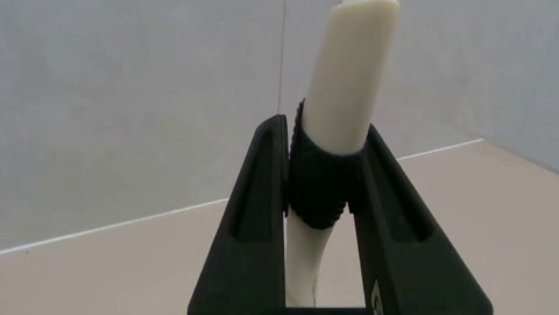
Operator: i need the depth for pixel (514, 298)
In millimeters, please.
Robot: 539 mm
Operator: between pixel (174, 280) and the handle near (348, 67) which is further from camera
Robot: Pixel (174, 280)
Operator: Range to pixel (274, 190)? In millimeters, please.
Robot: 94 mm
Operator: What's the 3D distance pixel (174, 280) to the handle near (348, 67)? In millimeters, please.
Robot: 519 mm
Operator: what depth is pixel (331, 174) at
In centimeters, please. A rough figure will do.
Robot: 10 cm
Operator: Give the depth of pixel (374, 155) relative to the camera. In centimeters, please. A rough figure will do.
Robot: 10 cm
